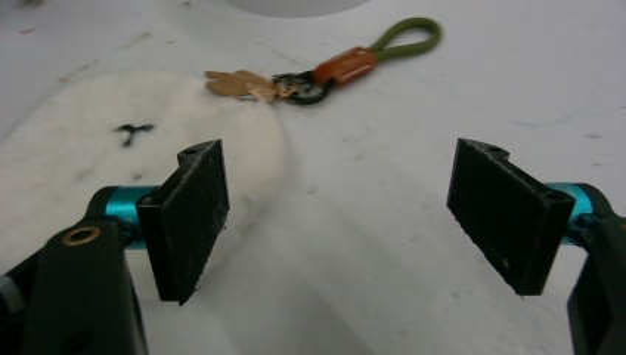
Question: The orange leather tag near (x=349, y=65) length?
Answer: Around 4.1 centimetres long.

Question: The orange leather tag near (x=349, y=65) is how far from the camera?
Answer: The depth is 20.0 centimetres.

